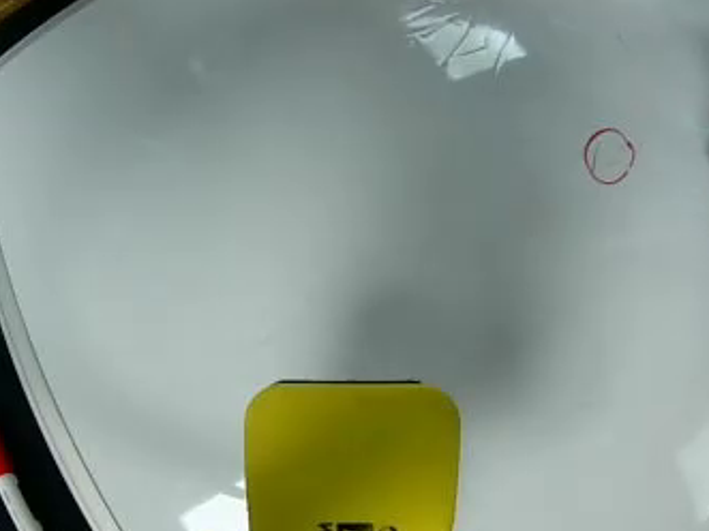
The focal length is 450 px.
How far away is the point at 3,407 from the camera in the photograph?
197mm

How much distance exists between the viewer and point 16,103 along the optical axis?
9.59 inches

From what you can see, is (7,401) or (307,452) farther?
(7,401)

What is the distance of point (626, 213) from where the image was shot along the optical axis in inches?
9.02

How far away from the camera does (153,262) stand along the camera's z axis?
0.705 feet

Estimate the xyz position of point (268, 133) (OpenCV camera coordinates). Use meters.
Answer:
(-0.045, -0.072, 0.233)

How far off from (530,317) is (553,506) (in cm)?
9.8

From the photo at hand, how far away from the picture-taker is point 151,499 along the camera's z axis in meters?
0.185

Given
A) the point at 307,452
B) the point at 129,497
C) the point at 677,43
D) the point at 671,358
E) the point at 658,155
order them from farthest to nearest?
the point at 677,43 > the point at 658,155 > the point at 671,358 > the point at 129,497 > the point at 307,452

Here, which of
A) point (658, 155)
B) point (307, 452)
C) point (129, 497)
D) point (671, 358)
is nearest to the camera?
point (307, 452)

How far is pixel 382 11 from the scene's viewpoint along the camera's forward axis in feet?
0.846

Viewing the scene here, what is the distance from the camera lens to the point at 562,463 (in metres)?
0.195

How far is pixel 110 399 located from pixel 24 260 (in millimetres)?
104

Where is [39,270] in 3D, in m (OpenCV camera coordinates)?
(-0.179, -0.006, 0.213)

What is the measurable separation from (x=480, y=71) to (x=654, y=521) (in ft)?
0.929

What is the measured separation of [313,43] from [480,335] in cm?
19.2

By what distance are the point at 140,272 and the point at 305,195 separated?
0.093 metres

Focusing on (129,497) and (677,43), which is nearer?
(129,497)

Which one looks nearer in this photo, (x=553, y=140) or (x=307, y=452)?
(x=307, y=452)

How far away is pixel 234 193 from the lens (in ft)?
0.736

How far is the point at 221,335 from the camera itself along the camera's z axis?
20.7 cm

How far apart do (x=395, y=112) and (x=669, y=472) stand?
257 mm

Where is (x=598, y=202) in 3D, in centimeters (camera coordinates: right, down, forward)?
(13.8, -4.1, 23.0)
